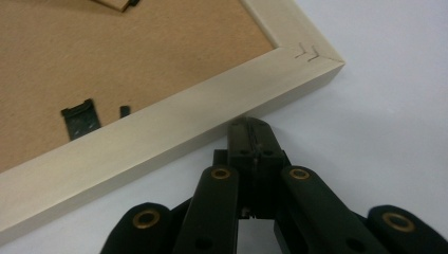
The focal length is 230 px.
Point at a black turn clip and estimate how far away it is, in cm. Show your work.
Position in the image: (79, 121)
Endpoints: (66, 125), (95, 113)
Apparent size = √((95 - 66)² + (125 - 113)²) = 31 px
True size ≈ 1.4 cm
Distance from the camera = focal length × true size / apparent size = 230 × 1.4 / 31 = 10.4 cm
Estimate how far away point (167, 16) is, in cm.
14.4
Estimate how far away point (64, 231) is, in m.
0.09
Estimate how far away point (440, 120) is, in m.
0.12
